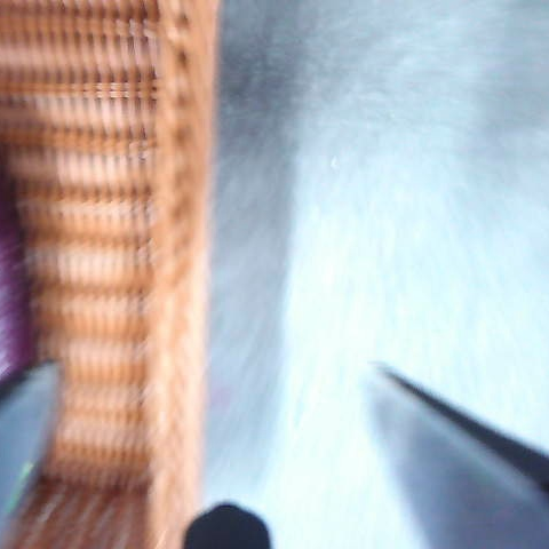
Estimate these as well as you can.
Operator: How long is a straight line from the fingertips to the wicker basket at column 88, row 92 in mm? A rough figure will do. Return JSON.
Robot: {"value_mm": 140}
